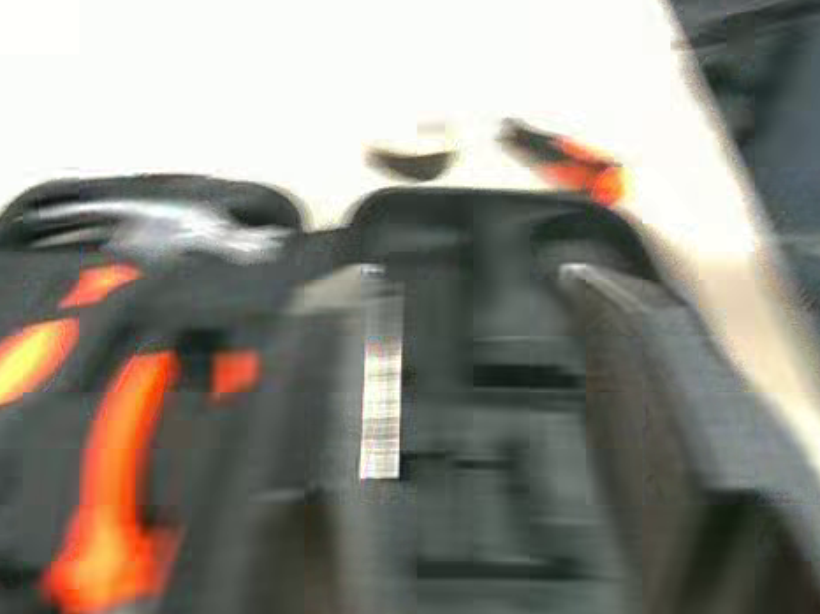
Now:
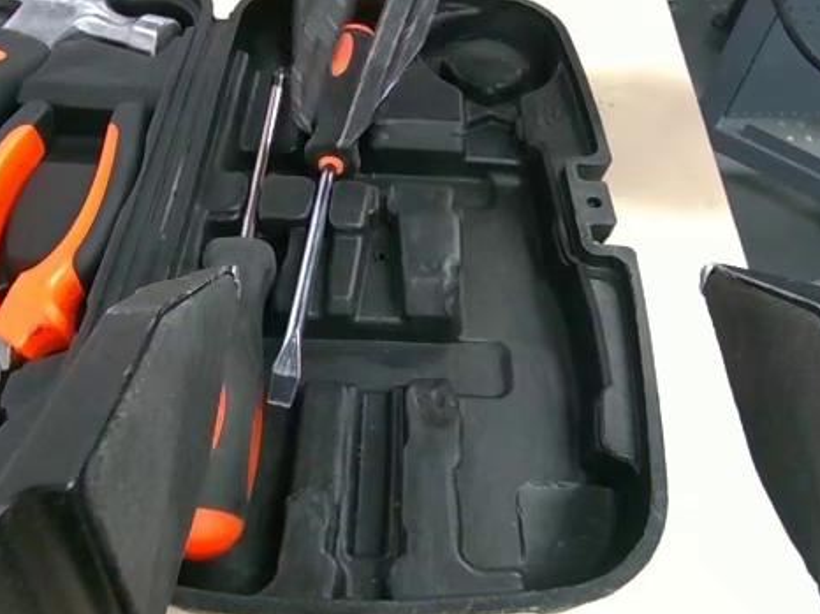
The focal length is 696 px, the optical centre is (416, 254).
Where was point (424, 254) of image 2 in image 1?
[543, 489]
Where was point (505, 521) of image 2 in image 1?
out of view
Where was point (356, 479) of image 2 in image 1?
out of view
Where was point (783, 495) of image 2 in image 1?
on the gripper
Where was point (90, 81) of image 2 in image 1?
[205, 303]
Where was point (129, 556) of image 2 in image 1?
on the gripper
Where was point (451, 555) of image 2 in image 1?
out of view
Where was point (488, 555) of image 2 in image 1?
out of view
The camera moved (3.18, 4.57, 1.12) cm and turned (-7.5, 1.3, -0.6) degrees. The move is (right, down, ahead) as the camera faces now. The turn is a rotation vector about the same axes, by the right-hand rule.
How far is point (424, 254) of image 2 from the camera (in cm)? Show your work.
Same point in image 1: (543, 489)
Lens distortion: small
Corrected for the turn = (543, 489) rotated by (7.5, -1.3, 0.6) degrees = (521, 392)
Shift in y = 392 − 254 = 138 px
Pixels from centre = 392 − 254 = 138 px
Depth = (focal length × move down − pixels from centre × move ahead) ÷ shift = (696 × 4.57 − 138 × 1.12) ÷ 138 = (3180.72 − 154.56) ÷ 138 = 3026.16 ÷ 138 = 21.9 cm
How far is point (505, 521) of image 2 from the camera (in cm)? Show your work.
Same point in image 1: out of view, so can't triangulate
Depth by eye ≈ 17.8 cm
